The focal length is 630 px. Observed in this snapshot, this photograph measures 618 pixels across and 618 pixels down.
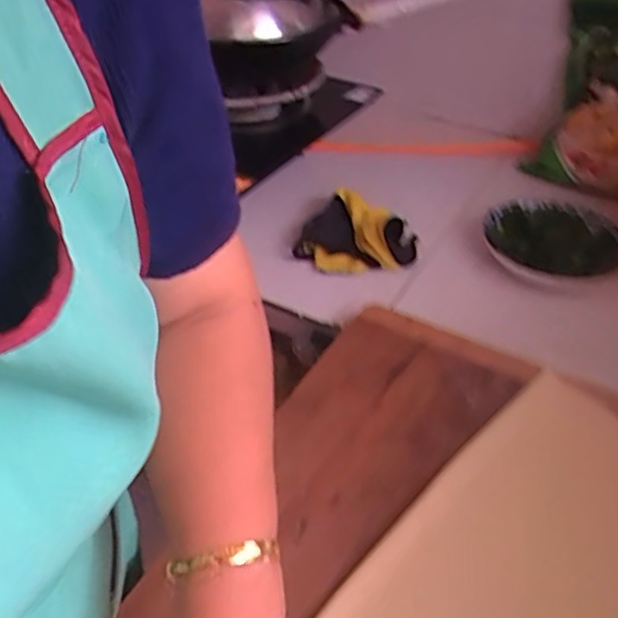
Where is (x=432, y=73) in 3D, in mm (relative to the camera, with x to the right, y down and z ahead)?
(205, -389, 1044)

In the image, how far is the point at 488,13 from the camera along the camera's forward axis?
90.9 cm

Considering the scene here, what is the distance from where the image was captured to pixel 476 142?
1026 millimetres

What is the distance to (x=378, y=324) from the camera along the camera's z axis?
0.692 meters

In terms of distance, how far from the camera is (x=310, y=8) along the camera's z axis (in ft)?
2.810

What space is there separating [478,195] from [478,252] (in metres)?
0.142

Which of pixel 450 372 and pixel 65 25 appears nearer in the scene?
pixel 65 25

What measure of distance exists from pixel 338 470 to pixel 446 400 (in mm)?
148

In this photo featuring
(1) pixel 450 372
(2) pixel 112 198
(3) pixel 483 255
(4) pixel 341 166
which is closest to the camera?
(2) pixel 112 198

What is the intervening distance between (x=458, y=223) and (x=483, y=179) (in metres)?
0.097

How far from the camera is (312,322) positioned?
755 mm

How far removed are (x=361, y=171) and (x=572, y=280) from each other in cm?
46.8

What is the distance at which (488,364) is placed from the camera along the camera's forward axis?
0.635 m

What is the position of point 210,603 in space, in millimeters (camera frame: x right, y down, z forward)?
(-49, 145, 312)

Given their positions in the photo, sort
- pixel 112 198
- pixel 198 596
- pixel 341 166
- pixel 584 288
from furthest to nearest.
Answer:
pixel 341 166 > pixel 584 288 > pixel 198 596 > pixel 112 198

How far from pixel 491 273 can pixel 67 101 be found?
2.362ft

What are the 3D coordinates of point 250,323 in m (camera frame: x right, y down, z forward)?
(-0.032, 0.008, 0.349)

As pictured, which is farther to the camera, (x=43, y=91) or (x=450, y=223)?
(x=450, y=223)

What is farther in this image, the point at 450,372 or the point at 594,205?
the point at 594,205

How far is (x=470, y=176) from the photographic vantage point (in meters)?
0.989

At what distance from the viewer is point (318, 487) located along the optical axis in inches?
20.76

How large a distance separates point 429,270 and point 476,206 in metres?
0.117

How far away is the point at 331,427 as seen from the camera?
0.569 m
